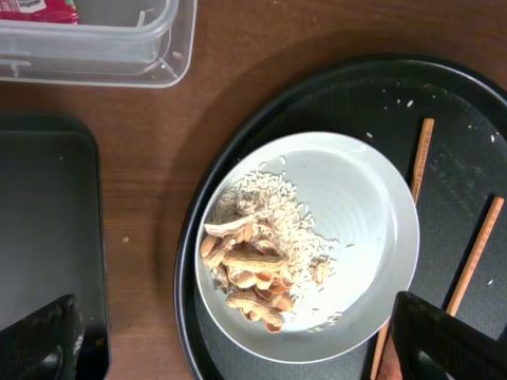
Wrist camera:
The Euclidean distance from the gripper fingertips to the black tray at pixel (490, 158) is 33 cm.
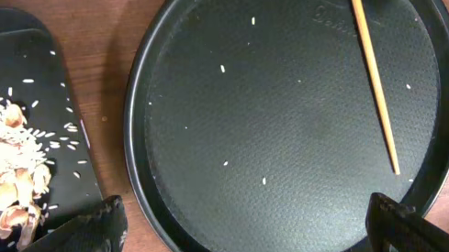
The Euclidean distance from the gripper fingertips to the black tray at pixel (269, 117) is 20 cm.
